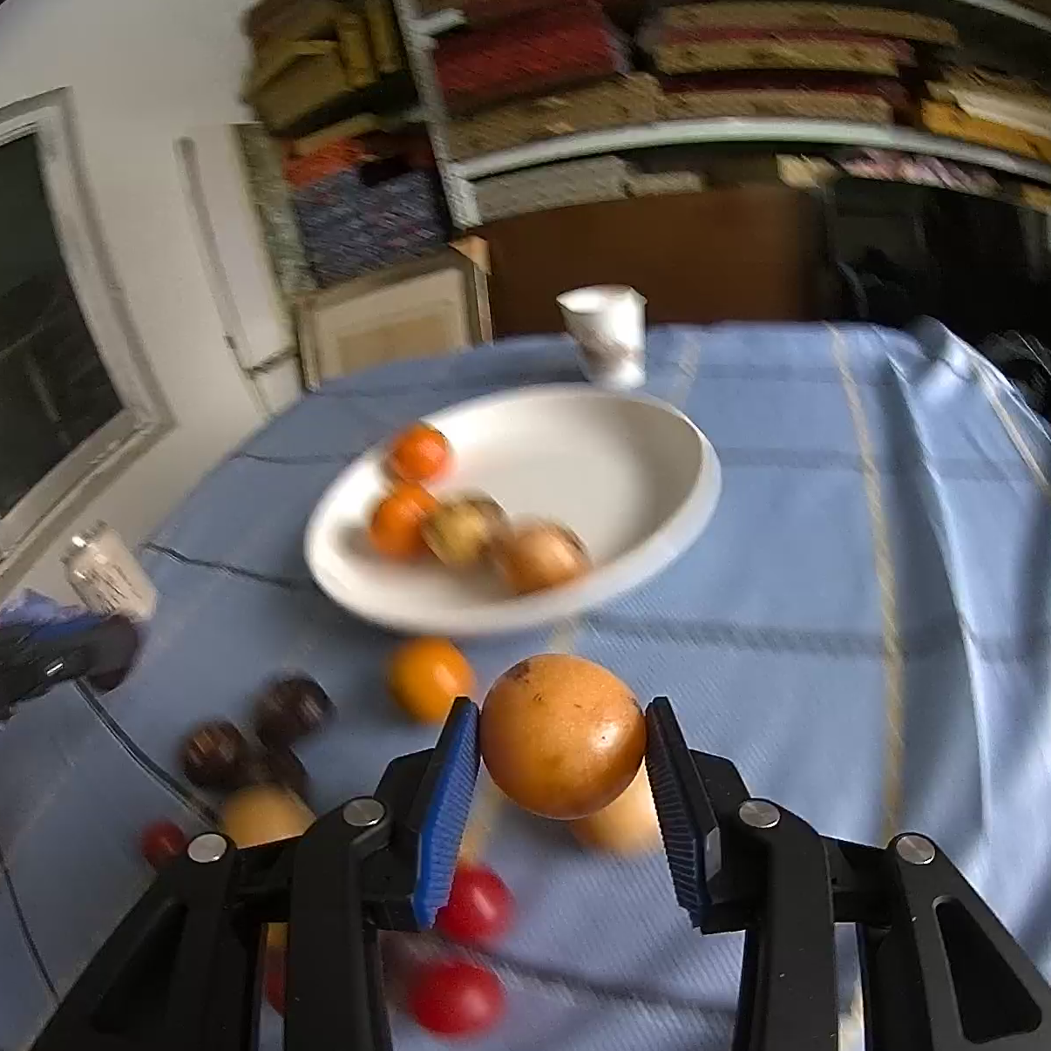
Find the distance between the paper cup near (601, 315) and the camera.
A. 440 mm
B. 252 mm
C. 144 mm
A

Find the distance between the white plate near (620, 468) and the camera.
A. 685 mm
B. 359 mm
B

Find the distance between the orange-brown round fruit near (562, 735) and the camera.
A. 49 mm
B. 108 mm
B

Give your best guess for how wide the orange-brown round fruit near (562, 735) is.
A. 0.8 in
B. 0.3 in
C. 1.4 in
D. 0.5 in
C

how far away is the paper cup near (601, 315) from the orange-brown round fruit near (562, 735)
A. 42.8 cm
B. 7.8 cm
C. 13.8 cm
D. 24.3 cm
A

